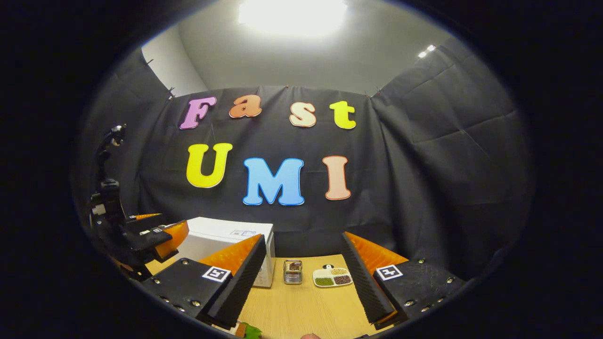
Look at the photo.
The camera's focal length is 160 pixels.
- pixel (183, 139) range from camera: 79.1 centimetres
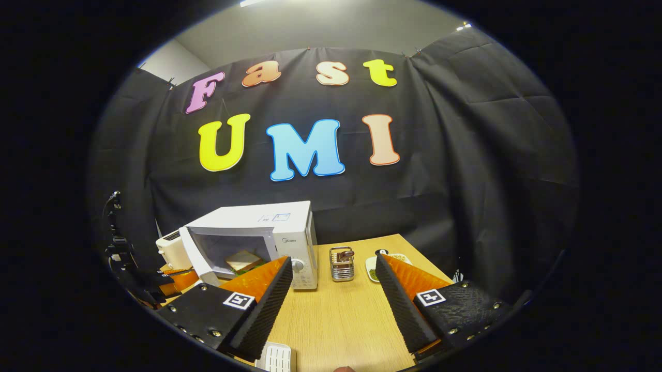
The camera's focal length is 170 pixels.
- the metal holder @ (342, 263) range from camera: 42.6 centimetres
